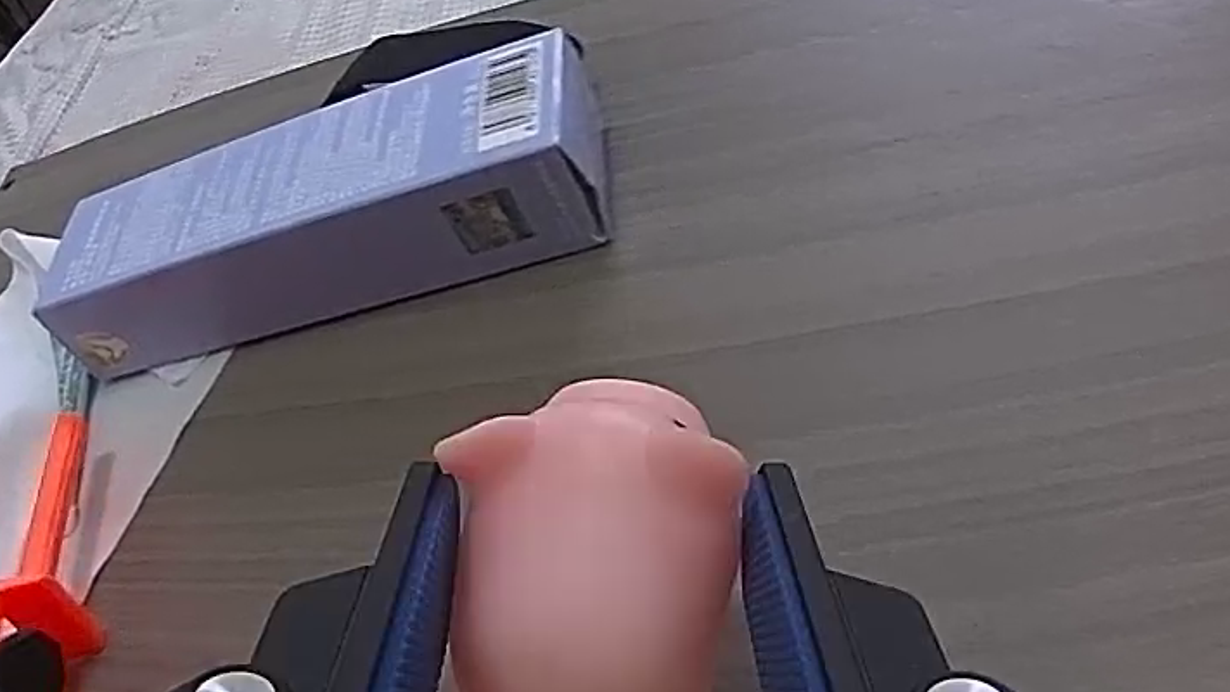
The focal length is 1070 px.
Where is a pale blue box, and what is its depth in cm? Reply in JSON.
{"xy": [450, 175], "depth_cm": 22.4}
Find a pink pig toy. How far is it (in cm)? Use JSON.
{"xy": [604, 502], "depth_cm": 10.9}
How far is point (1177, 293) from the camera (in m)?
0.171
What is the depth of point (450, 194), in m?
0.227
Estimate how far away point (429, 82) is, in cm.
25.0
